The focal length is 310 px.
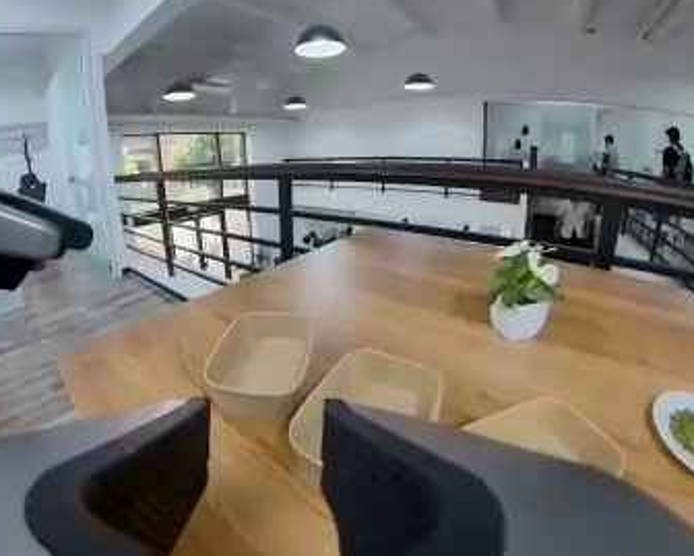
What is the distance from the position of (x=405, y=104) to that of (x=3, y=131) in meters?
6.708

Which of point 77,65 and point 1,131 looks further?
point 1,131

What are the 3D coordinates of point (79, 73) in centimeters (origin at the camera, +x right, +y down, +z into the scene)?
(-235.8, -188.8, 181.9)

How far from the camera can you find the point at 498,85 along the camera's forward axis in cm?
466.4

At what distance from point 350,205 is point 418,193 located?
1349mm

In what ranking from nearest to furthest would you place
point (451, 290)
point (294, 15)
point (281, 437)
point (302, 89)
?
point (281, 437) < point (451, 290) < point (294, 15) < point (302, 89)

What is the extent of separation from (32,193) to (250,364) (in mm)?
5044

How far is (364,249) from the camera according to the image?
0.896 metres

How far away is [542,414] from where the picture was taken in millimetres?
309

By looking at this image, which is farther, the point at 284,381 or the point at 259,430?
the point at 284,381

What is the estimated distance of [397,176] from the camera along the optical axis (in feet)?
3.645

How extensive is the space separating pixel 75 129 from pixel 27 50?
94.2 cm

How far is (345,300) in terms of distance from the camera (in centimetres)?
60.4

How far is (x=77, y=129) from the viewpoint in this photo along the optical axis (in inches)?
84.23

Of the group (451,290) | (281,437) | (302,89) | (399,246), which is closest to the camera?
(281,437)

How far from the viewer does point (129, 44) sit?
1769 millimetres

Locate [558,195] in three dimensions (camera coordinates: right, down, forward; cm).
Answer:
(62.6, -22.5, 84.8)

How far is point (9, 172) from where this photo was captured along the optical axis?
257.5cm

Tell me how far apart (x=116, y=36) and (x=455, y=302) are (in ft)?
10.205

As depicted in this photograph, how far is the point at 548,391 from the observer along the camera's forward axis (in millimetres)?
387

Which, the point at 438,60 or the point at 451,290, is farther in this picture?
the point at 438,60

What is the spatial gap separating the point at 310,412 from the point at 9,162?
5322 mm

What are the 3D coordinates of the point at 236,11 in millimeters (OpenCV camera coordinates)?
(-1391, -3822, 3356)
